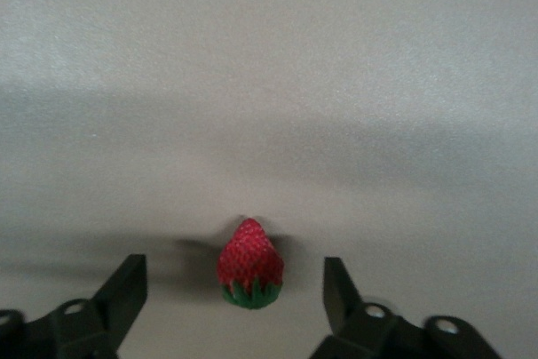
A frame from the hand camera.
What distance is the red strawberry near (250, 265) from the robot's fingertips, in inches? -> 0.8
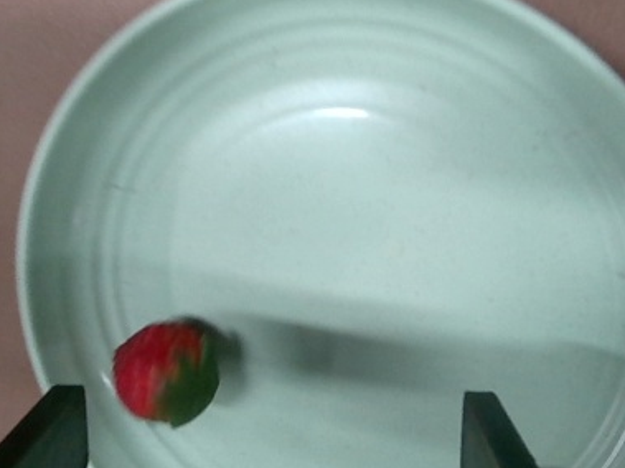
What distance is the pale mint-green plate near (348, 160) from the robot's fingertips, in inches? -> 3.0
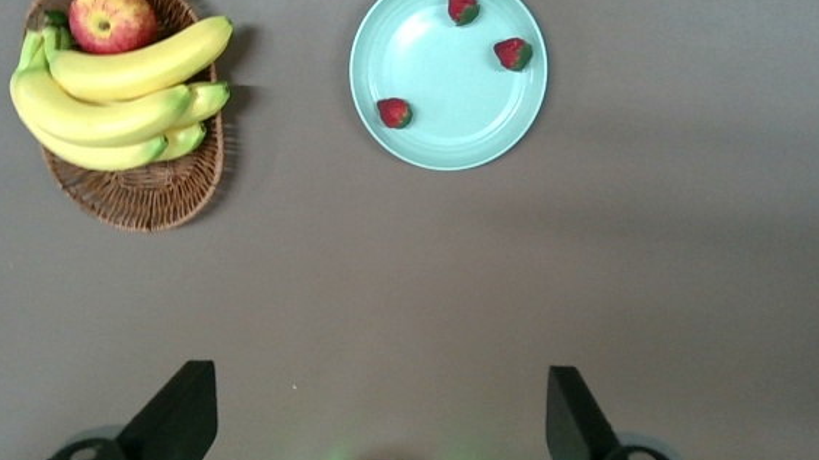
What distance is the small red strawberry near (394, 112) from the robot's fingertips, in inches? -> 17.1
